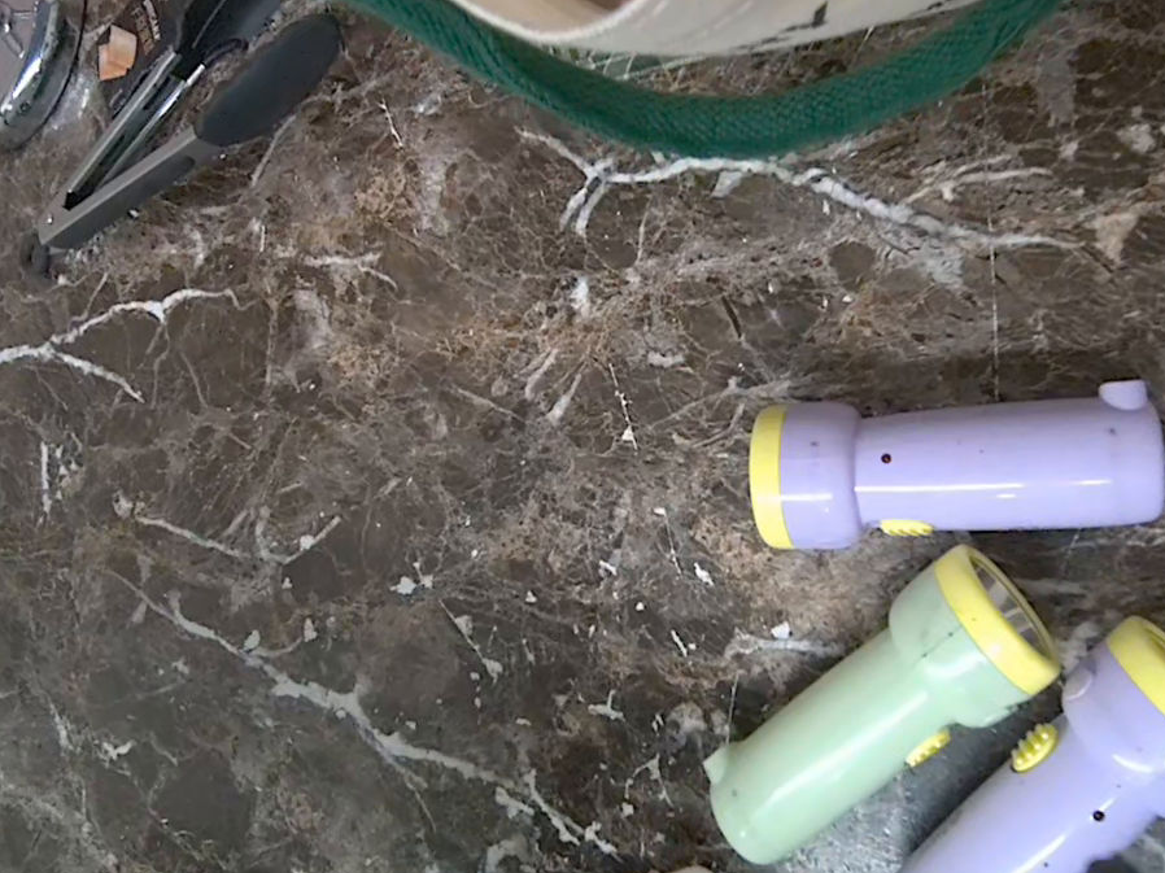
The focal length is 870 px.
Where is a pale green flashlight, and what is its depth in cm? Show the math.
Position in the image: (865, 727)
Edge pixels: (715, 816), (1025, 600)
Size in pixels = √((1025 - 715)² + (816 - 600)²) = 378 px
Physical size ≈ 12.1 cm
Distance from the camera = focal length × physical size / size in pixels = 870 × 12.1 / 378 = 27.8 cm
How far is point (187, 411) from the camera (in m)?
0.460
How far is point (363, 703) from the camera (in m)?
0.403
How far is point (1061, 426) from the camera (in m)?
0.256
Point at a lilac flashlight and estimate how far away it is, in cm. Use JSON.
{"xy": [1059, 803], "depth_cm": 24.9}
